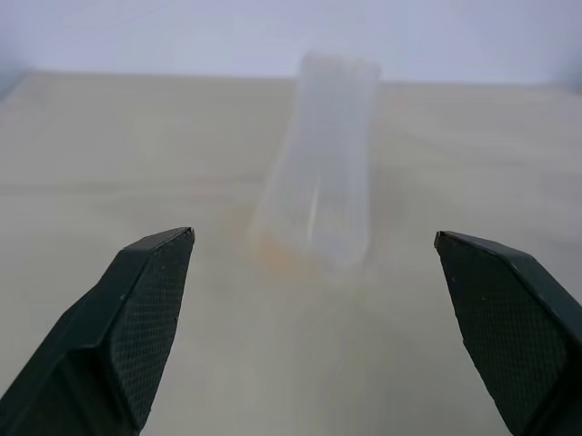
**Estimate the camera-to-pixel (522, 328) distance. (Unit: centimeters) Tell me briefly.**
6.6 cm.

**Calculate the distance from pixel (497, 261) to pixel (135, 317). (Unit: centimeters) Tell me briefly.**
Roughly 7.2 cm.

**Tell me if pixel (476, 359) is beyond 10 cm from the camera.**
Nope.

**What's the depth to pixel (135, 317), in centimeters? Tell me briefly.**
Roughly 6.5 cm.

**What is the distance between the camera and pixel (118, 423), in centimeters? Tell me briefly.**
Around 6.4 cm.

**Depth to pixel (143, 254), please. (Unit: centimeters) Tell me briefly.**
I'd estimate 7.2 cm.

